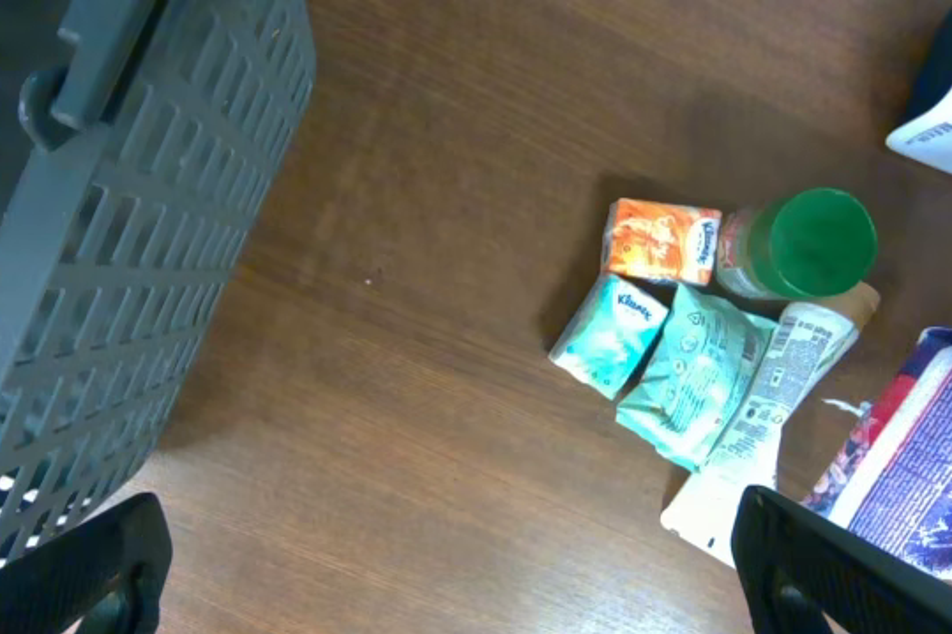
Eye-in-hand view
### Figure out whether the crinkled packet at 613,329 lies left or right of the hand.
right

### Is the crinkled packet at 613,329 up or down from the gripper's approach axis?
down

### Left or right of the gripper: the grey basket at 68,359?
left

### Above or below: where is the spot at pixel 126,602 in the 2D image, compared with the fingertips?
below

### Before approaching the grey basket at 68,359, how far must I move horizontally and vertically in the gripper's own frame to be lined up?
left: 5.8 in; down: 1.4 in

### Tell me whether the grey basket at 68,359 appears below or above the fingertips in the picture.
above

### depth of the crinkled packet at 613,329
15.4 in

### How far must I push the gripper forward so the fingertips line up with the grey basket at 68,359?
4.5 in

